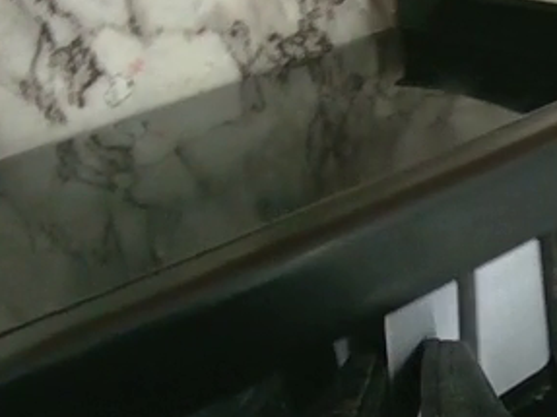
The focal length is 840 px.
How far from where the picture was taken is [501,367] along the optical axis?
0.19 meters

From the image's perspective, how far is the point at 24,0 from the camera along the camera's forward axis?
126mm

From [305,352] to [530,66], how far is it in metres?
0.07

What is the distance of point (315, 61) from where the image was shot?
146mm

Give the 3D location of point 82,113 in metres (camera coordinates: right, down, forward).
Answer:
(-0.028, -0.014, 0.134)

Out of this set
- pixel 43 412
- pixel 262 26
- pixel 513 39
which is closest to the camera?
pixel 43 412

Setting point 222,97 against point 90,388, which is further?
point 222,97

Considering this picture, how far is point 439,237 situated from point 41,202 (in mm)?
67

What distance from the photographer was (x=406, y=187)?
67mm

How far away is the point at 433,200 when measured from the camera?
0.07m

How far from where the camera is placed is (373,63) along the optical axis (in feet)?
0.46

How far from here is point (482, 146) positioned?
0.232 ft

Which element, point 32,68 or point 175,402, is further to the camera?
point 32,68

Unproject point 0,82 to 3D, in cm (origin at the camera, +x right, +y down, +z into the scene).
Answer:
(-3.7, -1.7, 12.8)

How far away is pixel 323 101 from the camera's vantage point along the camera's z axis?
0.426ft

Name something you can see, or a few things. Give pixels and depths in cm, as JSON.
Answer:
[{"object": "black tray", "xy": [493, 175], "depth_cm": 6.9}]

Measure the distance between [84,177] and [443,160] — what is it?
6.5 centimetres
